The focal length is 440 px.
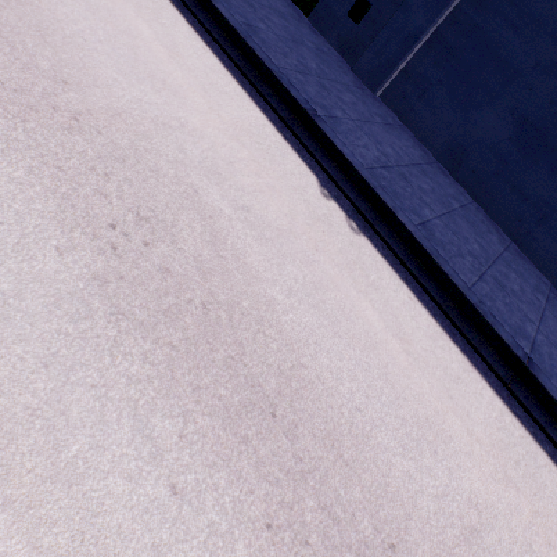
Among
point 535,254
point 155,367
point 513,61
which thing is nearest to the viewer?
point 155,367

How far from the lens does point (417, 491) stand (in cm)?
386

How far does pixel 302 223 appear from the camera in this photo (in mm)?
5391

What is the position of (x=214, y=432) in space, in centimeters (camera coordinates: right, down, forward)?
(-41, 101, 314)

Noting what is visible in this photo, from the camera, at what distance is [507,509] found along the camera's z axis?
14.4 feet

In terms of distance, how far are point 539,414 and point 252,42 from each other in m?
7.35

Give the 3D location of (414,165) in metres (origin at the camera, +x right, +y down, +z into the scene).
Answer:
(2.85, -2.37, 8.80)

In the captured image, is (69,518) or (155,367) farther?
(155,367)

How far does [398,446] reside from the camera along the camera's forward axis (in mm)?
4042

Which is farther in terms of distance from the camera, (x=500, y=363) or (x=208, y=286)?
(x=500, y=363)

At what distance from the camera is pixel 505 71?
882cm

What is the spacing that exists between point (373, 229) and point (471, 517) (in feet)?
12.2

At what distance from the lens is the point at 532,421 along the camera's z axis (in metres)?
5.71

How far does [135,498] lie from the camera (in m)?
2.65

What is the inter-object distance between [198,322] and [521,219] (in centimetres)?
856

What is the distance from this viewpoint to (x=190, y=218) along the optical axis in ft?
14.0

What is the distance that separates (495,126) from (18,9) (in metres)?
8.84

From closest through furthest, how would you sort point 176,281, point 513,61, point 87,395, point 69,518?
1. point 69,518
2. point 87,395
3. point 176,281
4. point 513,61

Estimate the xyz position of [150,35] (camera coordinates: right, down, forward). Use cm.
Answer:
(-177, -341, 607)

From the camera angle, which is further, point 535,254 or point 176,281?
point 535,254

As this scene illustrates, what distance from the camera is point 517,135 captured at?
900 centimetres

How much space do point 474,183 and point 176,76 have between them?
7167 millimetres

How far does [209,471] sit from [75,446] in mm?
809
